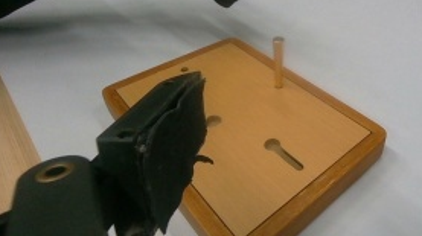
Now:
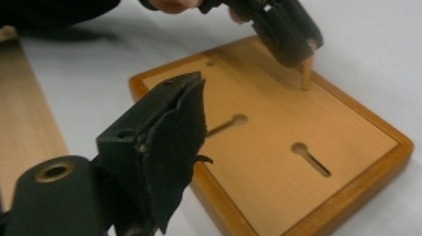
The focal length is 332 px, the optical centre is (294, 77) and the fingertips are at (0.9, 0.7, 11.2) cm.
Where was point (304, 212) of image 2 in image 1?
[276, 206]
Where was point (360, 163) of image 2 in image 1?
[332, 154]
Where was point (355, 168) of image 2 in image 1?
[328, 159]
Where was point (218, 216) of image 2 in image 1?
[192, 216]
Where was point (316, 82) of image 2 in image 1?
[289, 79]
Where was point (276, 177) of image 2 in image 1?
[249, 174]
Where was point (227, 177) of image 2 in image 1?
[200, 177]
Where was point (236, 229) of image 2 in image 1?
[210, 227]
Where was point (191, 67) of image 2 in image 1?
[167, 74]
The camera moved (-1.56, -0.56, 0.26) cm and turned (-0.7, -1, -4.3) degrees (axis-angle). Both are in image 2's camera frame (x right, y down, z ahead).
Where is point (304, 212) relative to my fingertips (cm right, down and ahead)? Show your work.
Same point in image 1: (276, 206)
Lens distortion: small
Corrected for the turn = (276, 206) rotated by (0.7, 1, 4.3) degrees = (272, 200)
Parallax in x = 272 − 304 = -32 px
Pixels from centre = 272 − 294 = -22 px
Depth = (focal length × move right − pixels from centre × move ahead) / parallax = (332 × (-1.56) − (-22) × 0.26) / (-32) = (-517.92 − (-5.72)) / (-32) = -512.2 / (-32) = 16.0 cm
Right of the camera = (x − centre x) × depth / focal length = (304 − 294) × 16.0 / 332 = 0.5 cm
Down from the camera = (y − centre y) × depth / focal length = (212 − 77) × 16.0 / 332 = 6.5 cm
Offset = (right, down, depth) − fingertips = (0.5, 6.5, 16.0) − (0.9, 0.7, 11.2) = (-0.4, 5.8, 4.8) cm
Between the fingers? no
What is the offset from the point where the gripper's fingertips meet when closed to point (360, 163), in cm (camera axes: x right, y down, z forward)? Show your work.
Same point in image 1: (332, 154)
Lens distortion: small
Corrected for the turn = (332, 154) rotated by (0.7, 1, 4.3) degrees = (332, 153)
Parallax in x = 332 − 360 = -28 px
Pixels from centre = 332 − 294 = 38 px
Depth = (focal length × move right − pixels from centre × move ahead) / parallax = (332 × (-1.56) − 38 × 0.26) / (-28) = (-517.92 − 9.88) / (-28) = -527.8 / (-28) = 18.8 cm
Right of the camera = (x − centre x) × depth / focal length = (360 − 294) × 18.8 / 332 = 3.7 cm
Down from the camera = (y − centre y) × depth / focal length = (163 − 77) × 18.8 / 332 = 4.9 cm
Offset = (right, down, depth) − fingertips = (3.7, 4.9, 18.8) − (0.9, 0.7, 11.2) = (2.8, 4.2, 7.6) cm
Between the fingers? no
